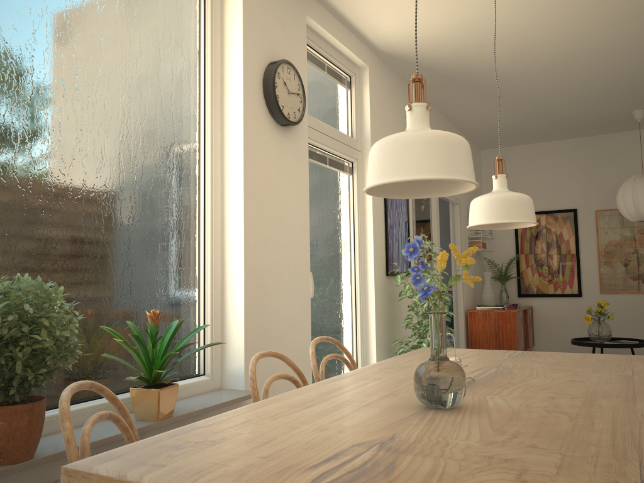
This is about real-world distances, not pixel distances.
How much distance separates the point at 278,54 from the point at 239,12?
36cm

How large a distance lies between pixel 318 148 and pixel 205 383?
1.80m

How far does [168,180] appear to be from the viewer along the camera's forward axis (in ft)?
8.55

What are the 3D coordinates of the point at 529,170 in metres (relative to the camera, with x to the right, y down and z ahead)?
(2.80, -0.90, 7.52)

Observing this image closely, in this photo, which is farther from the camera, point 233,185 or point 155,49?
point 233,185

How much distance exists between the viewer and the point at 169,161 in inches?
103

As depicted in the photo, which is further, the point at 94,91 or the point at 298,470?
the point at 94,91

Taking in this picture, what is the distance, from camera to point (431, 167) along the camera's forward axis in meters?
1.02

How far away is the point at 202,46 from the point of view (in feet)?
9.44

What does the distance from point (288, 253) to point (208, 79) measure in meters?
1.03

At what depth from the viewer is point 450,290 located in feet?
25.8

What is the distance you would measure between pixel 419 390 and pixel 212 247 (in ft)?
5.85

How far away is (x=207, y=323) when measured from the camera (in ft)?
9.09

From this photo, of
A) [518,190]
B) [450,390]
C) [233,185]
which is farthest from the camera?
[518,190]

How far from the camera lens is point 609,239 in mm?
6995

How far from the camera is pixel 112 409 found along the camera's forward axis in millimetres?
2208

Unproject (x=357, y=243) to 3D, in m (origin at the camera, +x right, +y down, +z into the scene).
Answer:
(0.27, 0.04, 4.24)

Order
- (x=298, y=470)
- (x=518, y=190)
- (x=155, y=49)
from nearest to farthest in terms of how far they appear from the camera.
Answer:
(x=298, y=470)
(x=155, y=49)
(x=518, y=190)

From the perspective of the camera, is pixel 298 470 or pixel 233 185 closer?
pixel 298 470

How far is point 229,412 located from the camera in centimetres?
123

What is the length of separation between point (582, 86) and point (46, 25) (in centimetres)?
485

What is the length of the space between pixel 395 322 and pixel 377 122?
1639mm

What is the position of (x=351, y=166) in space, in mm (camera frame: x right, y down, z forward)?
(224, -539, 4269)
